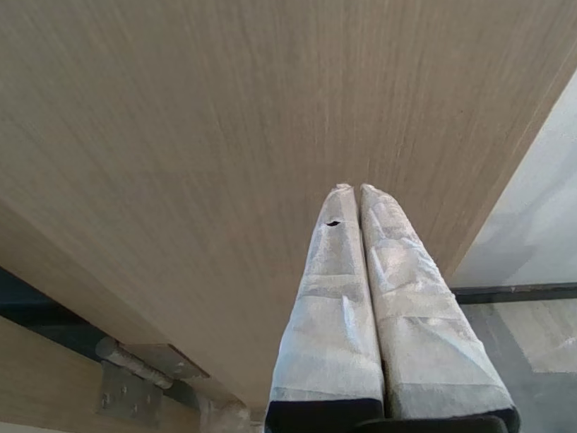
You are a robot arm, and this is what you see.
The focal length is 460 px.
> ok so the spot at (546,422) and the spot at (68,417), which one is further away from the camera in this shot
the spot at (546,422)
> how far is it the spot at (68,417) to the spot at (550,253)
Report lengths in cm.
58.7 cm
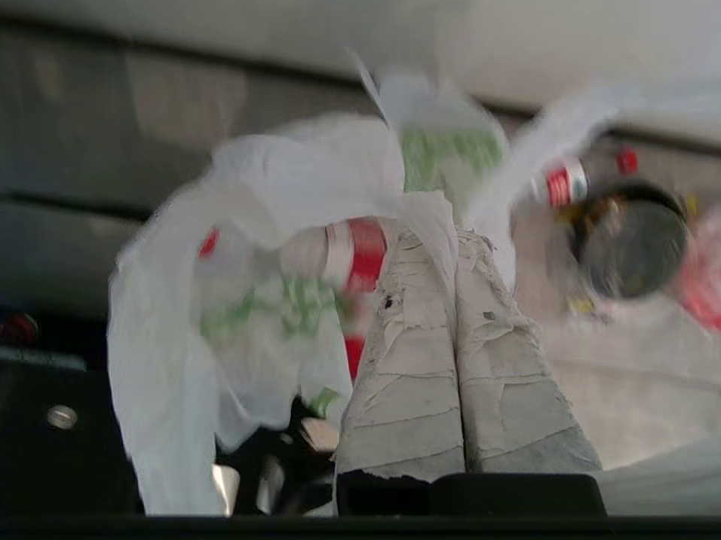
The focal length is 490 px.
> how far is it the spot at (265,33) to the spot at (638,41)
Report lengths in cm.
54.3 cm
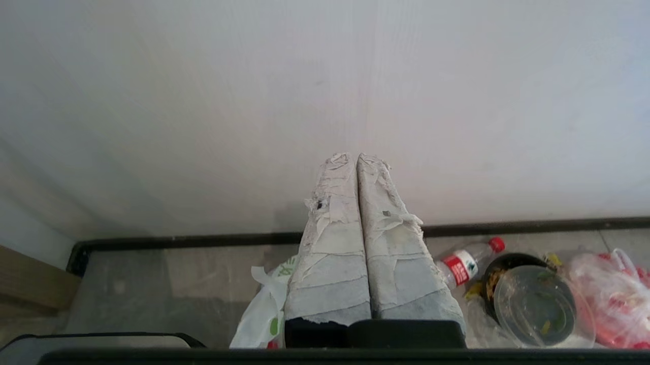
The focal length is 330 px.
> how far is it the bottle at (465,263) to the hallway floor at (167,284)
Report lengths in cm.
64.8 cm
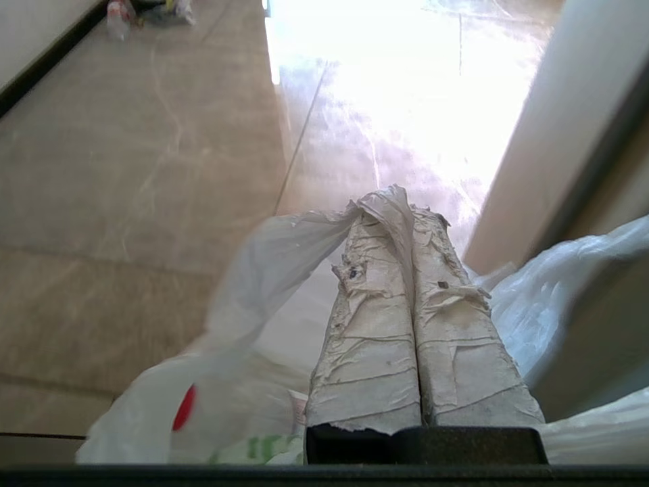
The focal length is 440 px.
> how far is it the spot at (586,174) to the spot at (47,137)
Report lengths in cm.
122.8 cm
